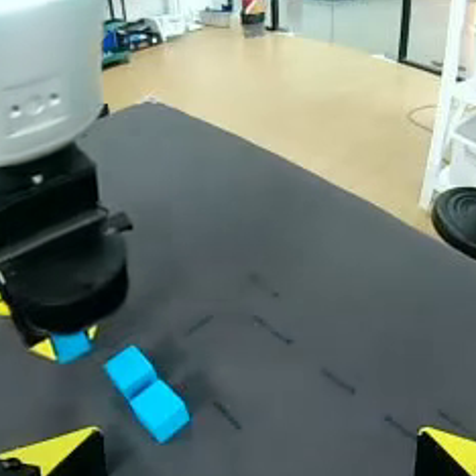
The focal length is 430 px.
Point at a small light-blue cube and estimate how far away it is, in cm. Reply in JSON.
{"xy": [155, 405], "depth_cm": 29.5}
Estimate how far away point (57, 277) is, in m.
0.199
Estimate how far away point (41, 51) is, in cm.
13.6
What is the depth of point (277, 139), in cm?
215.2
